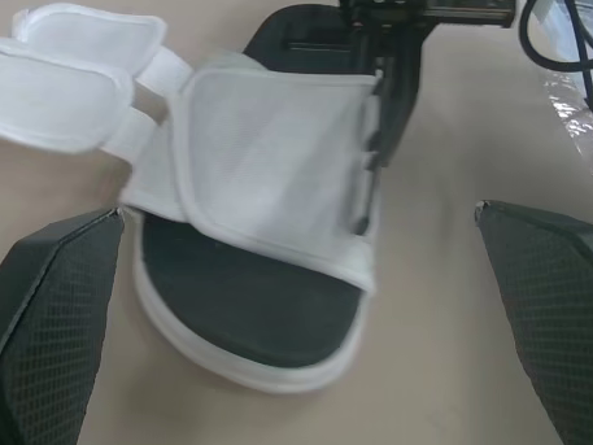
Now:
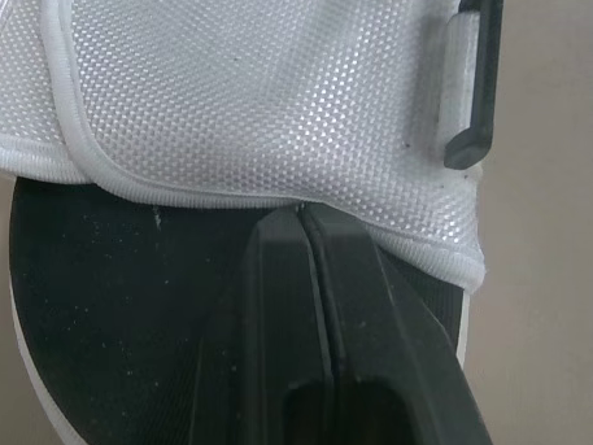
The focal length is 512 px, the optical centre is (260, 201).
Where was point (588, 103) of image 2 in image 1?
[442, 254]
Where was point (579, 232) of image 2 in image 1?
[417, 316]
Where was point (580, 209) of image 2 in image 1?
[421, 305]
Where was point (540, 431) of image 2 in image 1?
[371, 399]
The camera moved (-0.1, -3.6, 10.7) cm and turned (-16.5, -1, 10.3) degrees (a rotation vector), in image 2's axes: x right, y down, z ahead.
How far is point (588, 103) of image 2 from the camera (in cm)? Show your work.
In image 1: (442, 254)
Lens distortion: small
With the camera's turn undone = (442, 254) rotated by (16.5, 1, -10.3) degrees = (449, 70)
Disparity in x = 449 - 588 = -139 px
Pixels from centre = 449 - 260 = 189 px
Depth = (focal length · move right - pixels from centre · move ahead) / disparity = (512 · (-0.1) - 189 · 10.7) / (-139) = (-51.2 - 2022.3) / (-139) = -2073.5 / (-139) = 14.9 cm
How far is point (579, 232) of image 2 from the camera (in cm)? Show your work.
In image 1: (417, 316)
Lens distortion: small
With the camera's turn undone = (417, 316) rotated by (16.5, 1, -10.3) degrees = (429, 137)
Disparity in x = 429 - 579 = -150 px
Pixels from centre = 429 - 260 = 169 px
Depth = (focal length · move right - pixels from centre · move ahead) / disparity = (512 · (-0.1) - 169 · 10.7) / (-150) = (-51.2 - 1808.3) / (-150) = -1859.5 / (-150) = 12.4 cm
